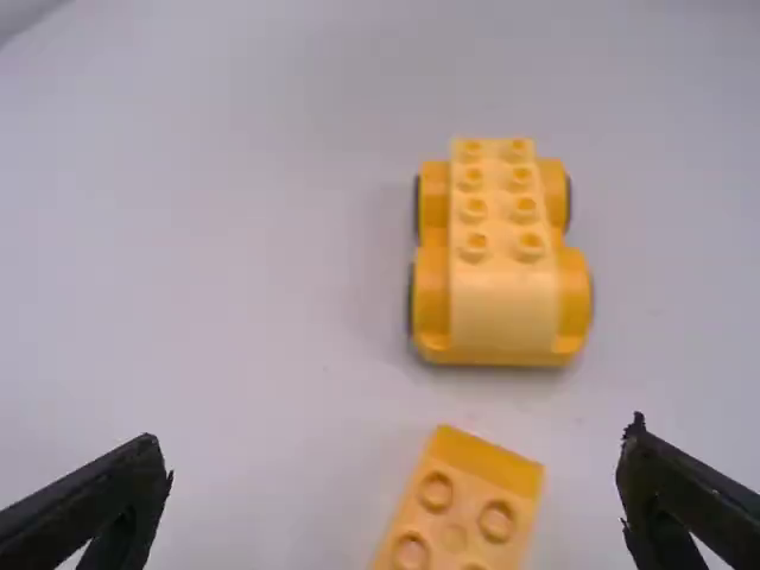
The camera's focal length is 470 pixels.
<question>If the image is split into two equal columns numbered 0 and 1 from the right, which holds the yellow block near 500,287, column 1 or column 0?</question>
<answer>Column 0.</answer>
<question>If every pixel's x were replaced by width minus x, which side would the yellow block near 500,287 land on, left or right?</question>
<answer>Left.</answer>
